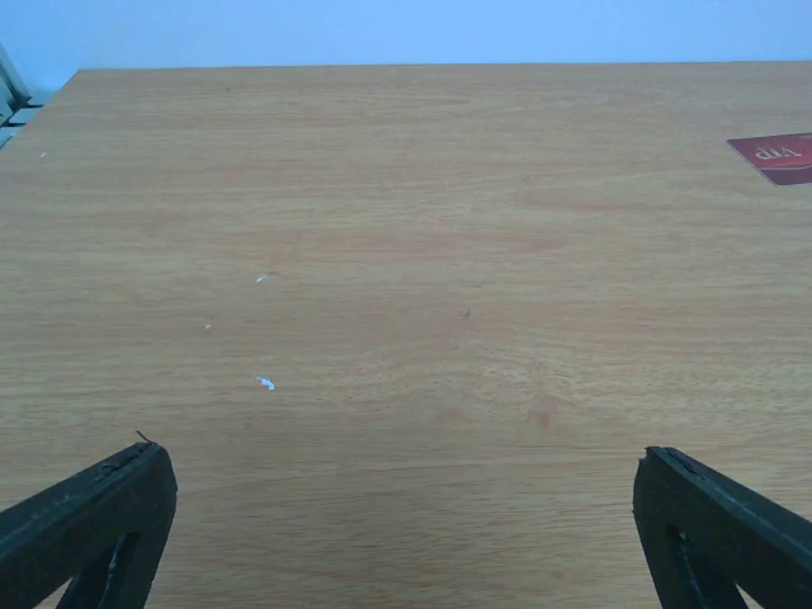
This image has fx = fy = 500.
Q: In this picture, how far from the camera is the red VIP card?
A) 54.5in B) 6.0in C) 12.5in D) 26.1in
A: C
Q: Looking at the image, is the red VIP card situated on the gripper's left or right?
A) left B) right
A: B
